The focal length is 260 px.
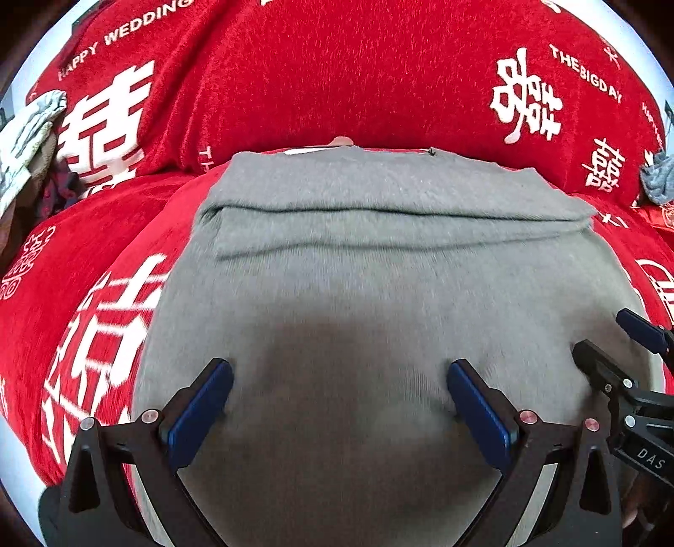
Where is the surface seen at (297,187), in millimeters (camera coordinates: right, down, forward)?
(-35, -83, 202)

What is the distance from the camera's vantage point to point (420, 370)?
4.32 inches

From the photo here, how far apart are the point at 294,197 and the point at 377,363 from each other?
0.13 m

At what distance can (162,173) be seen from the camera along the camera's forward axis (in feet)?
1.26

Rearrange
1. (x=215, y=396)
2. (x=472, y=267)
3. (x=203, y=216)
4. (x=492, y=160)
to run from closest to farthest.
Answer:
1. (x=215, y=396)
2. (x=472, y=267)
3. (x=203, y=216)
4. (x=492, y=160)

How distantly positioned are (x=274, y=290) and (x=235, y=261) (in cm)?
3.7

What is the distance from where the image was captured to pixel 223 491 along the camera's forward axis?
0.07 m

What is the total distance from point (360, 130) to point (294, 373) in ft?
1.29

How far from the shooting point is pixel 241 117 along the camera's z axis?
0.34 meters

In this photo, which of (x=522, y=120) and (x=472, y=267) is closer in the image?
(x=472, y=267)

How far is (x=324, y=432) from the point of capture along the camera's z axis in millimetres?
92

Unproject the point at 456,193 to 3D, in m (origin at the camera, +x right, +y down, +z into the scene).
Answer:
(0.101, -0.081, 0.199)

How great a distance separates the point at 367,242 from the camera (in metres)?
0.16

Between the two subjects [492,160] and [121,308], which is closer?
[121,308]

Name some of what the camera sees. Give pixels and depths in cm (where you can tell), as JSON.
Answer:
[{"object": "grey knitted garment", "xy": [378, 269], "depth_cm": 14.9}, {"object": "small grey cloth", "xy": [657, 177]}, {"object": "red sofa cover", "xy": [337, 75], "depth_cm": 29.2}]

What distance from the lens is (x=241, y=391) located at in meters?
0.10

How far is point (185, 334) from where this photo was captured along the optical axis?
11.9 cm

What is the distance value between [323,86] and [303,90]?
3.1 centimetres
